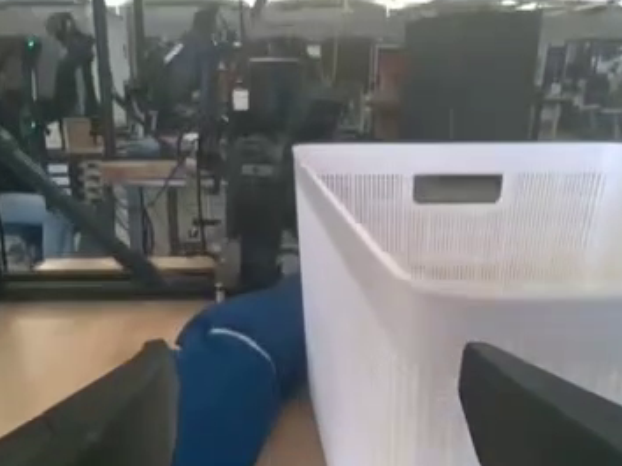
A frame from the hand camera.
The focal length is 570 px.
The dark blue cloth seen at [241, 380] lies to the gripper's left.
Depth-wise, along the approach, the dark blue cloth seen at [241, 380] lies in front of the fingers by 10.9 in.
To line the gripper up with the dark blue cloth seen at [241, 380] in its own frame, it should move 1.2 in to the left and 6.2 in down.
